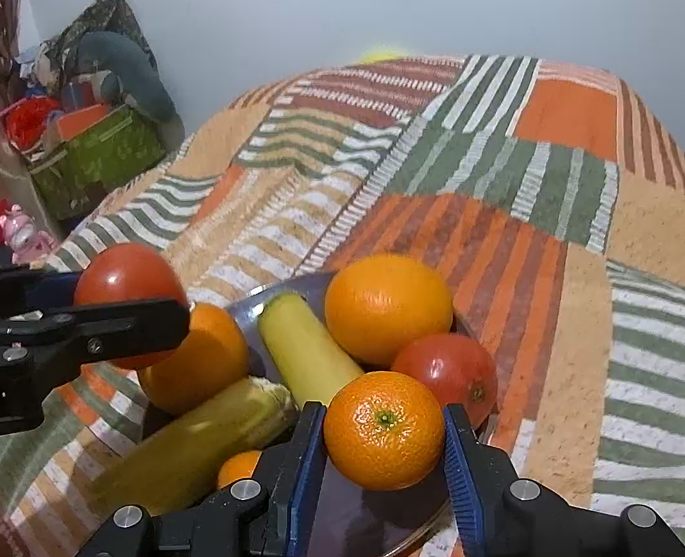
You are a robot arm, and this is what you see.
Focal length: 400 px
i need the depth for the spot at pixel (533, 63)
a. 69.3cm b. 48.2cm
b.
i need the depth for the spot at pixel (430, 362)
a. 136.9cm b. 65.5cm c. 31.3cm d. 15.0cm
d.
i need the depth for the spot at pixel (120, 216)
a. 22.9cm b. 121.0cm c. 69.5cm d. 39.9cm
d.
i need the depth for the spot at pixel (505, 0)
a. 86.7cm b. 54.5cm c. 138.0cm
a.
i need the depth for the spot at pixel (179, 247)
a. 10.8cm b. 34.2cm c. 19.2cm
b.
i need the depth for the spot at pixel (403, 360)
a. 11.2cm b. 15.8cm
b.
